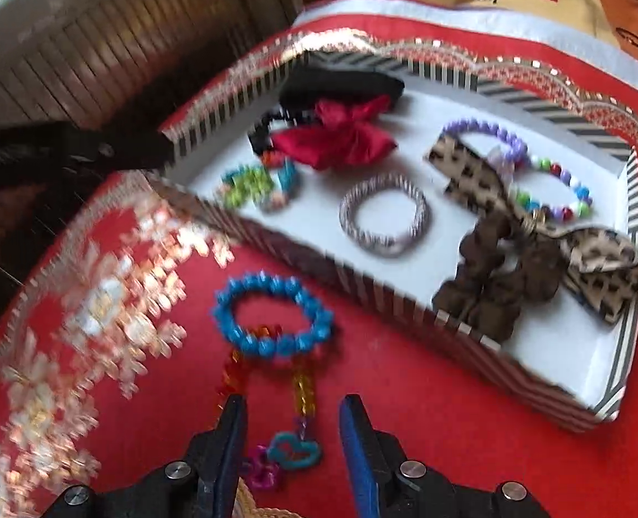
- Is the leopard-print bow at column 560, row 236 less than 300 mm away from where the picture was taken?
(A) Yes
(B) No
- (A) Yes
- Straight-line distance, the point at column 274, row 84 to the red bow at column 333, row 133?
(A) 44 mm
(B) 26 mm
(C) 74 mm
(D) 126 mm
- (D) 126 mm
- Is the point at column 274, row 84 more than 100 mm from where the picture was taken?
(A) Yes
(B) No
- (A) Yes
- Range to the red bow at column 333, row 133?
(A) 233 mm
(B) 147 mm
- (A) 233 mm
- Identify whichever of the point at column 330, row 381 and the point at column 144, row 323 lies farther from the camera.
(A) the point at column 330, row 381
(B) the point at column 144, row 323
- (B) the point at column 144, row 323
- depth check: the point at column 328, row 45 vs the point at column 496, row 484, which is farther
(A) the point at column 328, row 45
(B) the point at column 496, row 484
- (A) the point at column 328, row 45
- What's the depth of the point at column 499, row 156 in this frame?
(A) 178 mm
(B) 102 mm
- (A) 178 mm
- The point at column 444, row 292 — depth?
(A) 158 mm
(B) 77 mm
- (A) 158 mm
